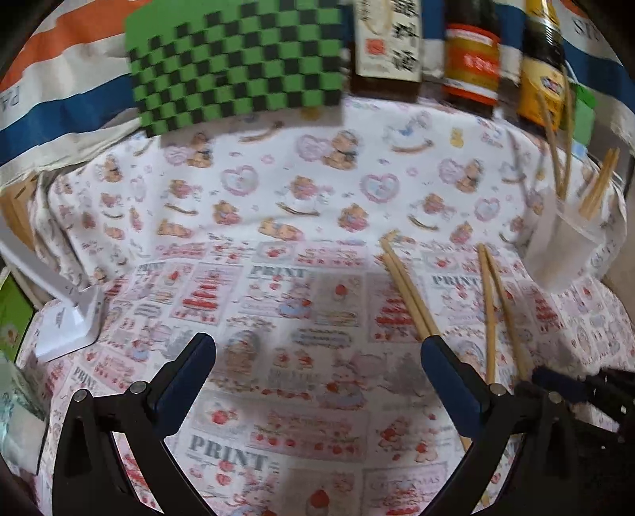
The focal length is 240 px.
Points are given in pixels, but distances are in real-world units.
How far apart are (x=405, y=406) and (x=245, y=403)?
0.347 feet

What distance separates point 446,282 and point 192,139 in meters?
0.27

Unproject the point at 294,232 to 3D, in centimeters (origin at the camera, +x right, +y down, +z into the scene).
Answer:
(-2.3, -3.4, 25.6)

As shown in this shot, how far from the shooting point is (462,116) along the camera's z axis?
15.8 centimetres

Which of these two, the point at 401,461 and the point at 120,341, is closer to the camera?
the point at 401,461

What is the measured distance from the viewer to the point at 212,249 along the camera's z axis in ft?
0.84

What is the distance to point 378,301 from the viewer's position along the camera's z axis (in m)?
0.20

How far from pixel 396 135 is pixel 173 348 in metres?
0.26

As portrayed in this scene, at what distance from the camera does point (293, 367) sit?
0.16 meters

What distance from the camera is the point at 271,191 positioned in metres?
0.22

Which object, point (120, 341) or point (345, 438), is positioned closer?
point (345, 438)

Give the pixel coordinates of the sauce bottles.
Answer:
[472, 64]

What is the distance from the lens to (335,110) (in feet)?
0.55

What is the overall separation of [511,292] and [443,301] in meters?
0.09

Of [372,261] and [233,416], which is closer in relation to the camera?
[233,416]

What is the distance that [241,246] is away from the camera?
0.26 m

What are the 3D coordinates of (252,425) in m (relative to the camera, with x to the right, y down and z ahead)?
(-0.041, 0.102, 0.127)

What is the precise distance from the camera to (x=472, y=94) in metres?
0.16
